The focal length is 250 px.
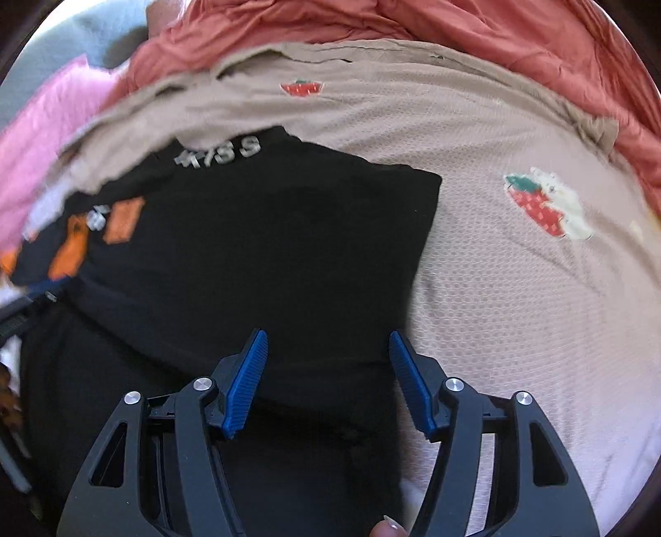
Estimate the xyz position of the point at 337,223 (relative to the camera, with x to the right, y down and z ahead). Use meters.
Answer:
(0.006, -0.029, 0.147)

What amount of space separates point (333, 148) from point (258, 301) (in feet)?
0.467

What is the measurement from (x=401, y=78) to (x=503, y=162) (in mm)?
186

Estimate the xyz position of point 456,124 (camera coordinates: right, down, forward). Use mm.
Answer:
(132, -152, 205)

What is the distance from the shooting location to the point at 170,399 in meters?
0.068

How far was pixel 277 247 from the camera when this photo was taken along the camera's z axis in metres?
0.146

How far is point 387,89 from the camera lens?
0.785 ft

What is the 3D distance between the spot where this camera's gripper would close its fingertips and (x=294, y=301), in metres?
0.028

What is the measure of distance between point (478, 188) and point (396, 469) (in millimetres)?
193

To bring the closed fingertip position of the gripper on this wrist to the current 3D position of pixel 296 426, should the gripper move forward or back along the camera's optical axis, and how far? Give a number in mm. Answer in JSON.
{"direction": "back", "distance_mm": 26}

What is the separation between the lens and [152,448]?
50 millimetres

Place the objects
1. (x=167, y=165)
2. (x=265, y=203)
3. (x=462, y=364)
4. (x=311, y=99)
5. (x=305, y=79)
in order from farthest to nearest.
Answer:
(x=305, y=79), (x=311, y=99), (x=167, y=165), (x=265, y=203), (x=462, y=364)

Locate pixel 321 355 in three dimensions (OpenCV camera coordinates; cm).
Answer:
(-0.3, 4.0, 11.6)

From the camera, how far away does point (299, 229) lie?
0.491ft

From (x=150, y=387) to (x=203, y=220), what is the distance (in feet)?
0.390

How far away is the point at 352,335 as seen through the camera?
0.119 m

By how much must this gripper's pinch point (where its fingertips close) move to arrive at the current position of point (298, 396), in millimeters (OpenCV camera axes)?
(-15, 22, -21)

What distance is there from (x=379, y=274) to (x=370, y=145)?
0.128m

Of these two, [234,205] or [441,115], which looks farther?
[441,115]

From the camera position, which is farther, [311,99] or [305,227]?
[311,99]

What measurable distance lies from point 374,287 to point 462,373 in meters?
0.066

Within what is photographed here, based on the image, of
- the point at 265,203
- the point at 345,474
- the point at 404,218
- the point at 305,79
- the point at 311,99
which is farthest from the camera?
the point at 305,79

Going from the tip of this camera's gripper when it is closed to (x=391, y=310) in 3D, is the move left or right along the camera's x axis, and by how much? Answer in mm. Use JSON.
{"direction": "right", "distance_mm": 30}

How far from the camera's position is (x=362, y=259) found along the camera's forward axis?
13.4 cm

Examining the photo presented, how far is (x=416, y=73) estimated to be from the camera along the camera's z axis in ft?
0.824

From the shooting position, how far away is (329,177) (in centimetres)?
16.8

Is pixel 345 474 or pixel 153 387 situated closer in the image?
pixel 345 474
